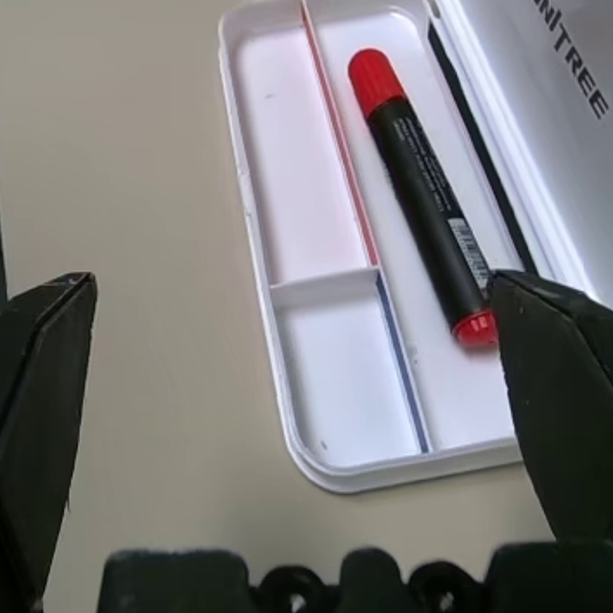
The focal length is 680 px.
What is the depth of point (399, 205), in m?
0.238
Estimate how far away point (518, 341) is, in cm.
11.1
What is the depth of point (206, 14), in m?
0.305
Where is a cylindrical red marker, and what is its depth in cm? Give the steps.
Position in the image: (452, 258)
Edge pixels: (402, 208), (450, 188)
Size in the image = √((450 - 402)² + (208 - 188)²) = 52 px
Real size ≈ 1.7 cm
Depth = focal length · real size / size in the image = 680 · 1.7 / 52 = 22.2 cm
